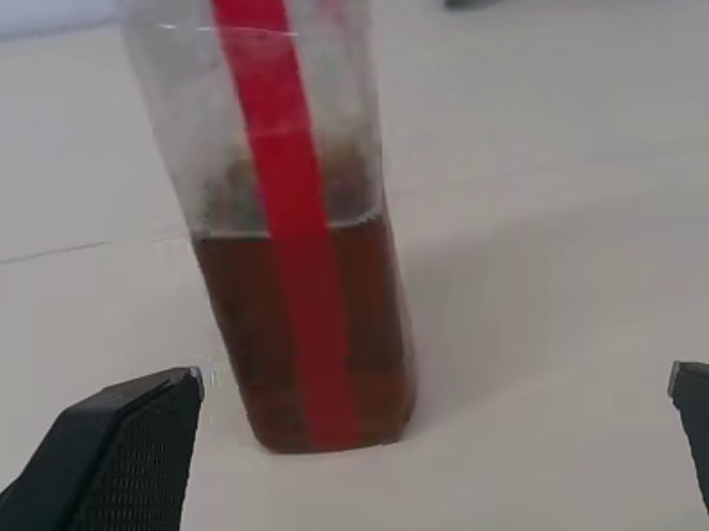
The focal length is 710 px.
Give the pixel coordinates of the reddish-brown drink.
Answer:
[302,323]

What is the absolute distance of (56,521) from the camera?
6.1 cm

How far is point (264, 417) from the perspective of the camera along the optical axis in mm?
188

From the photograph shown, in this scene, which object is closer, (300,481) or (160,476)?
(160,476)

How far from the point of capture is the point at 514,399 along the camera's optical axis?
0.194 meters

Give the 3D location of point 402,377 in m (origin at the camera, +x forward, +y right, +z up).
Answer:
(0.191, 0.013, -0.031)

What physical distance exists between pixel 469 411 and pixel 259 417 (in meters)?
0.058

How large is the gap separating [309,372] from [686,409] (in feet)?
0.343

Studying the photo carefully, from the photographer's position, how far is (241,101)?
6.02 inches

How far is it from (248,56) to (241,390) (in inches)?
3.41

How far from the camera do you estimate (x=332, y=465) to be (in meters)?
0.183

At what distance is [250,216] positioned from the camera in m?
0.163

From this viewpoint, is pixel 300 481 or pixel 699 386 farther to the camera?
pixel 300 481

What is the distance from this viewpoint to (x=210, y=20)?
0.147 m

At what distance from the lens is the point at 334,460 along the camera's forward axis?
18.5cm

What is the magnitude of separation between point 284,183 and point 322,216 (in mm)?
11

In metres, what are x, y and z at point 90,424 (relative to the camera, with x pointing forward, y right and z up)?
(0.073, -0.027, -0.017)
